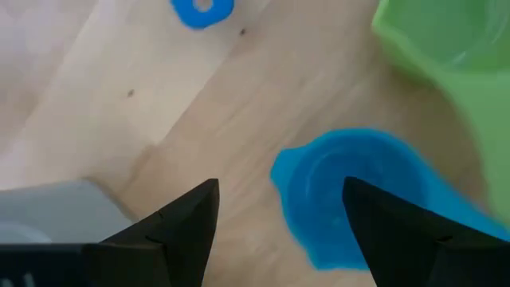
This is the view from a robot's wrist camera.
Must the jaws be moved left so they line up with the light blue cup near (362, 154)? Write 1 for yes and 0 for no.
=> 0
Tell me the horizontal and vertical moves to align the end effector with the green cup near (445, 36).
=> Slide 3.3 inches to the right and 2.5 inches up.
How far back from the lens is the green cup near (445, 36)?
=> That's 5.1 inches.
how far do I still have to push forward to be even with the light blue cup near (362, 154)
=> Around 0.7 inches forward.
